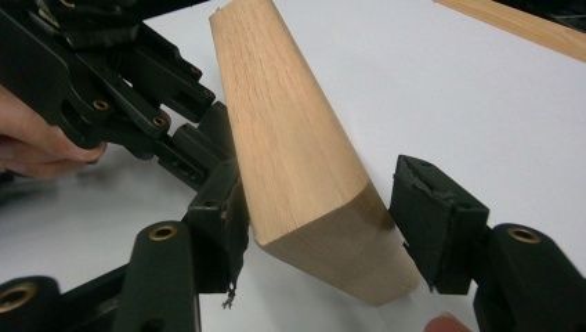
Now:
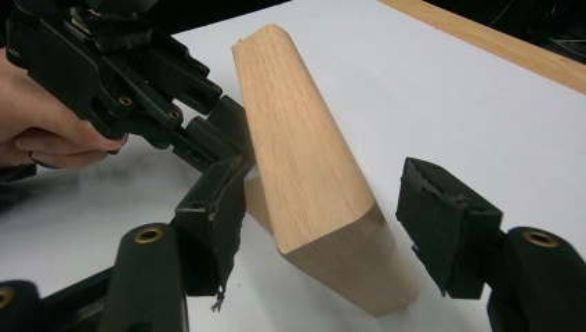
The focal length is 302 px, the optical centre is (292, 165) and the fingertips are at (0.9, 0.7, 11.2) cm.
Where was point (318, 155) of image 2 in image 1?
[302, 129]
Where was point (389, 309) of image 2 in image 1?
[389, 297]
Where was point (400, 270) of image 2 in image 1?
[399, 258]
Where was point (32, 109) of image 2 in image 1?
out of view
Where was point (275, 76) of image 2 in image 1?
[255, 45]
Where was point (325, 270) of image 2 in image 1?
[315, 262]
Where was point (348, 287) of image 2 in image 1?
[343, 278]
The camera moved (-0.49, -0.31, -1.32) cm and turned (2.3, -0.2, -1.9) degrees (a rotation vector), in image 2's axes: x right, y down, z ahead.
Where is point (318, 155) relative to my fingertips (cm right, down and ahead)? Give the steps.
Same point in image 1: (302, 129)
Lens distortion: small
Corrected for the turn = (302, 129) rotated by (-2.3, 0.2, 1.9) degrees = (304, 142)
Disparity in x = 304 - 318 = -14 px
Pixels from centre = 304 - 292 = 12 px
Depth = (focal length * move right - pixels from centre * move ahead) / disparity = (302 * (-0.49) - 12 * (-1.32)) / (-14) = (-147.98 - (-15.84)) / (-14) = -132.14 / (-14) = 9.4 cm
Right of the camera = (x - centre x) * depth / focal length = (318 - 292) * 9.4 / 302 = 0.8 cm
Down from the camera = (y - centre y) * depth / focal length = (155 - 165) * 9.4 / 302 = -0.3 cm
From the fingertips = (right, down, depth) - fingertips = (0.8, -0.3, 9.4) - (0.9, 0.7, 11.2) = (-0.1, -1.0, -1.8) cm
Would the fingertips close on that exact spot? maybe
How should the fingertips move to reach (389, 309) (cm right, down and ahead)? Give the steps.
Same point in image 1: (389, 297)
Lens distortion: small
Corrected for the turn = (389, 297) rotated by (-2.3, 0.2, 1.9) degrees = (387, 315)
Disparity in y = 315 - 309 = 6 px, too small to triangulate
Estimated depth: about 16.3 cm
Right of the camera = (x - centre x) * depth / focal length = (389 - 292) * 16.3 / 302 = 5.2 cm
Down from the camera = (y - centre y) * depth / focal length = (309 - 165) * 16.3 / 302 = 7.8 cm
From the fingertips = (right, down, depth) - fingertips = (5.2, 7.8, 16.3) - (0.9, 0.7, 11.2) = (4.3, 7.1, 5.1) cm
Would the fingertips close on that exact spot? no
